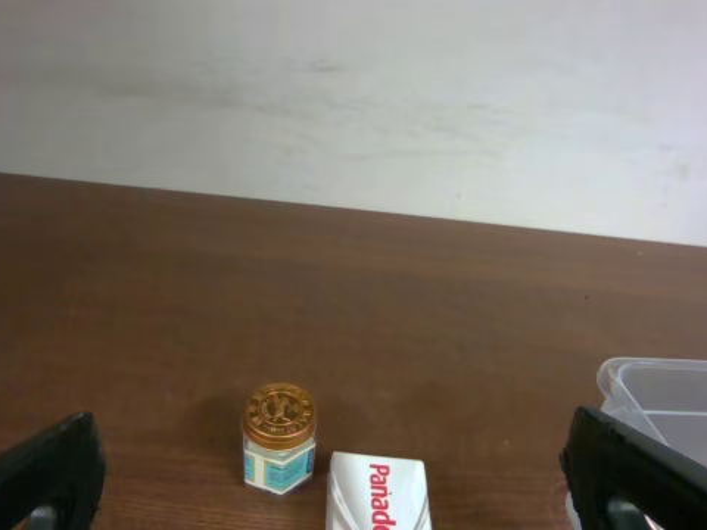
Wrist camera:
In the wrist view, how should the gripper be shifted to sit in line with the white Panadol box seen at (379, 495)? In centimetres, please.
Answer: right by 2.1 cm; down by 13.7 cm
Along the approach direction, how far must the gripper still advance to reach the white Panadol box seen at (379, 495)? In centimetres, please.
Answer: 9.4 cm
Which way should you move, and how far in each direction, so you point directly at the small gold-lidded jar seen at (282, 439)? In centimetres, please.
Answer: left by 2.8 cm; down by 11.2 cm
How far does the hand need to go straight ahead to be even with the small gold-lidded jar seen at (282, 439)? In centimetres, please.
Answer: 10.7 cm
